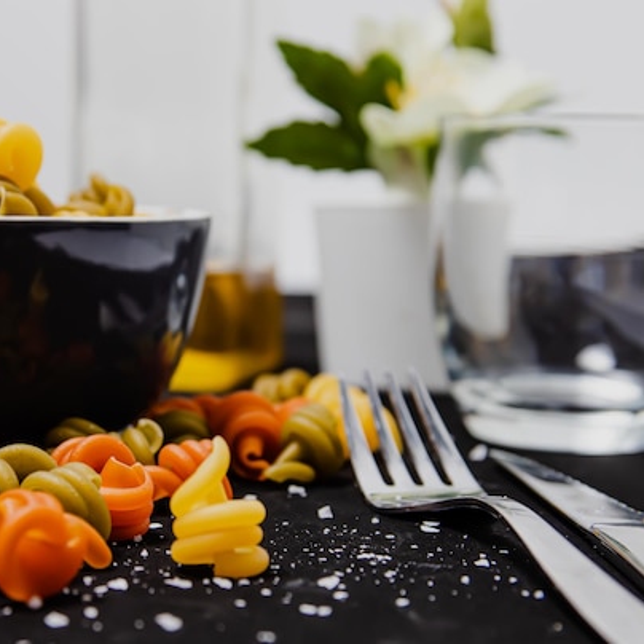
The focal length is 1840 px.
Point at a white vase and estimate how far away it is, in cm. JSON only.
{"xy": [378, 290], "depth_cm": 68.0}
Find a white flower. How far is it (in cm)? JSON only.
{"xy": [434, 91], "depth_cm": 66.4}
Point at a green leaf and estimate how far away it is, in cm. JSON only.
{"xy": [313, 147], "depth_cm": 67.8}
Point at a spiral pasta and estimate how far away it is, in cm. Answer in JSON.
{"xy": [217, 522], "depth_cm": 44.3}
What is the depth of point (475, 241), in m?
0.608
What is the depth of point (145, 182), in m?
0.688
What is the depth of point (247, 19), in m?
0.697
